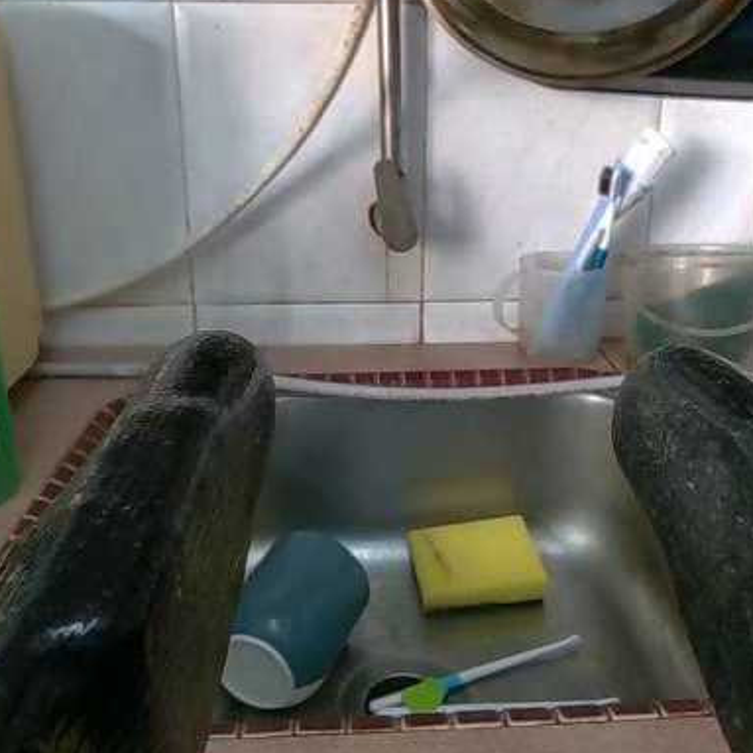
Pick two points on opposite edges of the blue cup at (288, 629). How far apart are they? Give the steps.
Real span ≈ 11.5 cm
Edge pixels: (252, 706), (332, 537)
Apparent span = √((332 - 252)² + (706 - 537)²) = 187 px
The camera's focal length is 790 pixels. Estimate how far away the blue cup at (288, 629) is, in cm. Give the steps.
Distance from the camera = focal length · real span / apparent span = 790 · 11.5 / 187 = 48.6 cm
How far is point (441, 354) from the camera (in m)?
0.65
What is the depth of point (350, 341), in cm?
67.4
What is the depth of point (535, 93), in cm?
62.3
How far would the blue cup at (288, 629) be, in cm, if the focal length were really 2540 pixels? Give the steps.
Distance from the camera = focal length · real span / apparent span = 2540 · 11.5 / 187 = 156.2 cm
